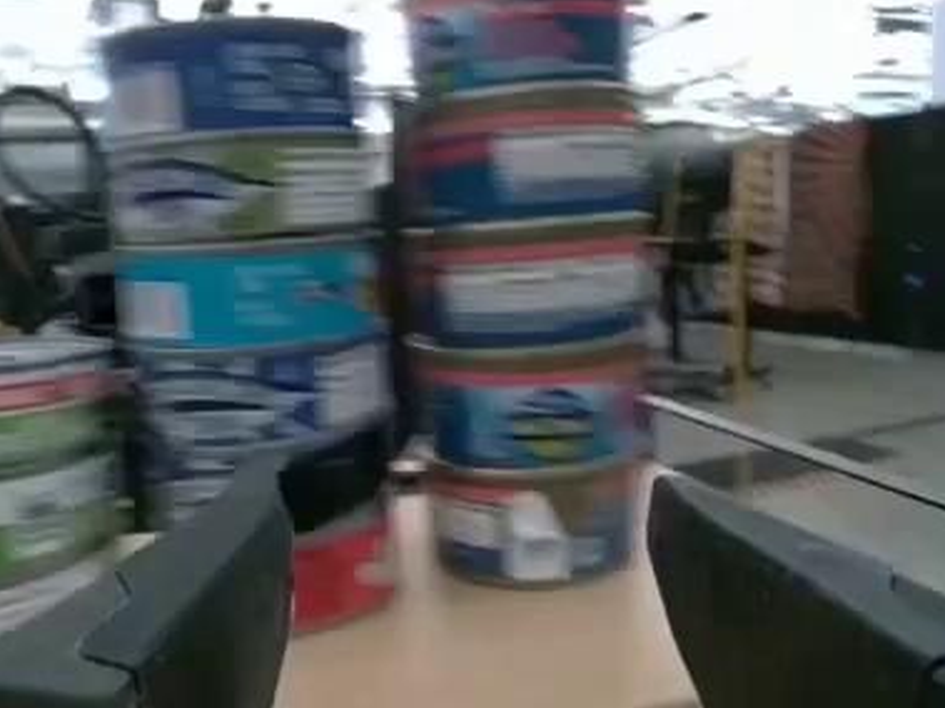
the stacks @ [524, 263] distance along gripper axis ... 16 centimetres
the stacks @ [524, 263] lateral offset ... right 3 centimetres
